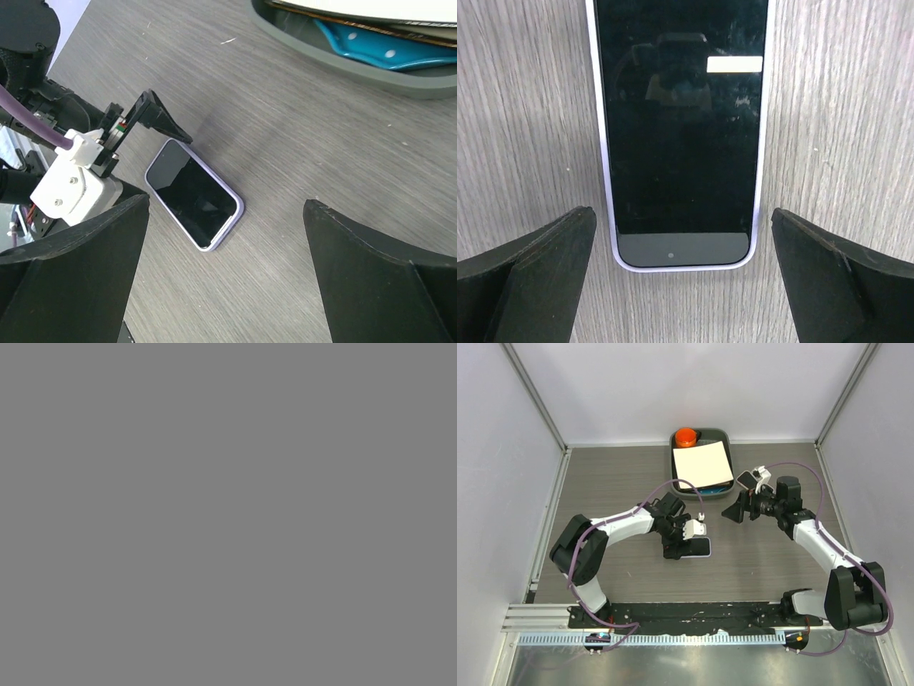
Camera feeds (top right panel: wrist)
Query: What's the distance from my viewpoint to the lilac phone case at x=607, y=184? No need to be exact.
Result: ~0.15 m
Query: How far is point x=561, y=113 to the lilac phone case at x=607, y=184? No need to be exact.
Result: ~0.04 m
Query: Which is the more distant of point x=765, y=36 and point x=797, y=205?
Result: Point x=797, y=205
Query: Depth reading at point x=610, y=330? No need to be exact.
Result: ~0.19 m
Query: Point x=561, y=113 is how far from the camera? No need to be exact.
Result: ~0.15 m
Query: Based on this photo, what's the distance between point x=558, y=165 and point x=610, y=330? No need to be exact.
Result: ~0.11 m
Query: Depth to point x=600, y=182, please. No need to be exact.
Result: ~0.16 m
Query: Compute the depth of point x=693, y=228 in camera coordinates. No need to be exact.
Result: ~0.16 m
